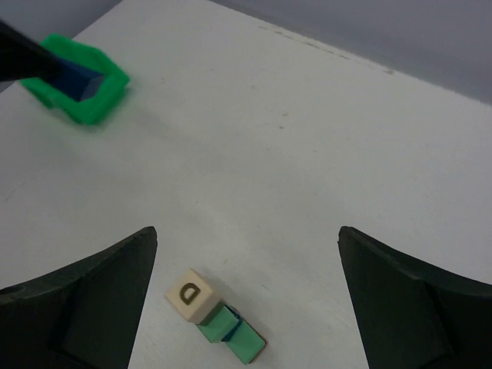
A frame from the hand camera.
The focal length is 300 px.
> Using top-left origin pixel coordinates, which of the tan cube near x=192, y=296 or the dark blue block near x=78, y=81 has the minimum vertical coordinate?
the dark blue block
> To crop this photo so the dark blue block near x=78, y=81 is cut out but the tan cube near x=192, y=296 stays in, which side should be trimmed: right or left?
left
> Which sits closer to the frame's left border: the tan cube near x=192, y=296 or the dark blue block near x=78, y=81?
the dark blue block
